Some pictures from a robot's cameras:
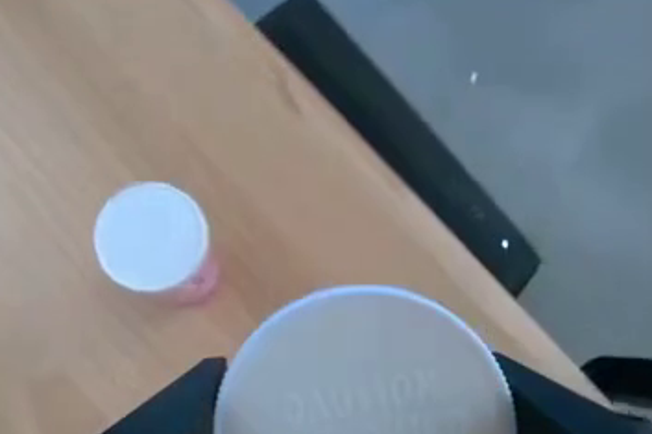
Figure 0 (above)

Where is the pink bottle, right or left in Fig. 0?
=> left
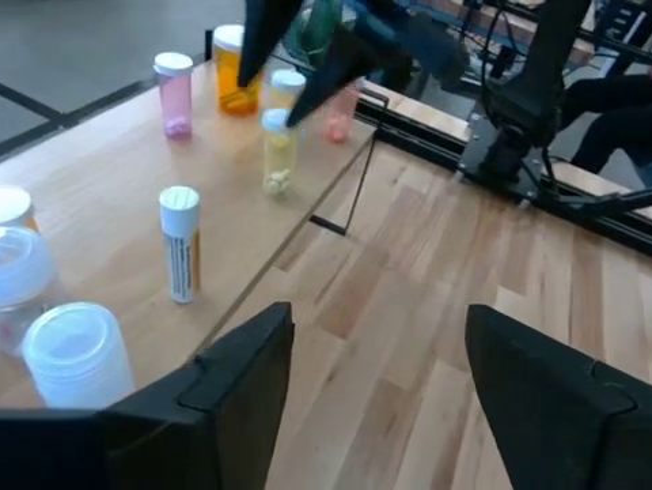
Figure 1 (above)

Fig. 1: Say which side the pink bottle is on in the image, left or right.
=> left
